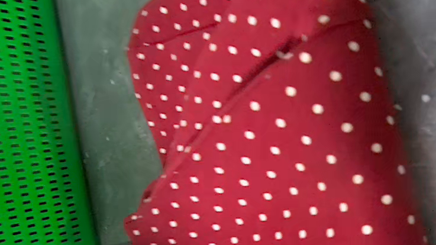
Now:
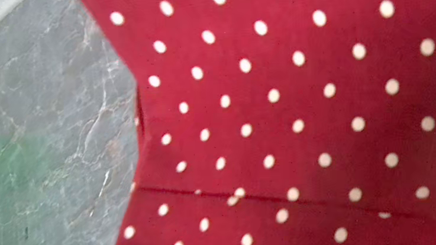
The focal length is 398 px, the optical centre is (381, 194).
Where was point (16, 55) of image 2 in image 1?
out of view
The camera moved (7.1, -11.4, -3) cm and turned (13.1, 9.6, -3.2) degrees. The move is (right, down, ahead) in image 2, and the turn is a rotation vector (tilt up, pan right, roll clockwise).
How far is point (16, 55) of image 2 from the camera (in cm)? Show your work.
In image 1: out of view, so can't triangulate
Depth by eye ≈ 31.2 cm
